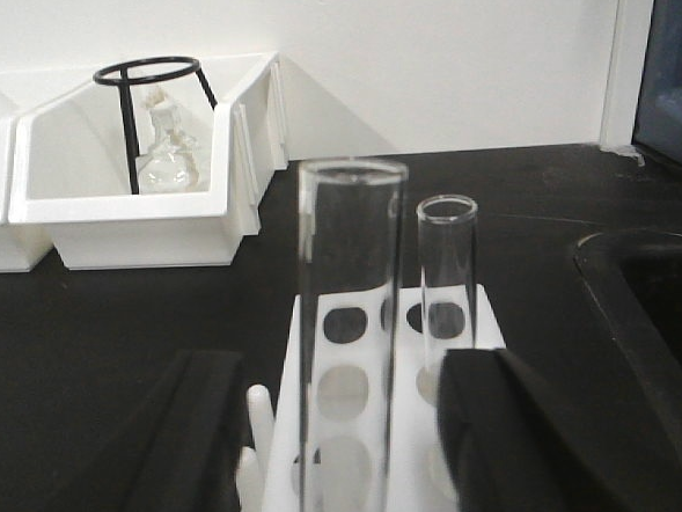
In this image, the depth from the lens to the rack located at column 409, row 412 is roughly 16 centimeters.
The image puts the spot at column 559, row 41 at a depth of 53 centimeters.
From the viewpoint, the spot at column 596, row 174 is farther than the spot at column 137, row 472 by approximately 43 centimeters.
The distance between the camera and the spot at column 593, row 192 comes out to 47 centimeters.
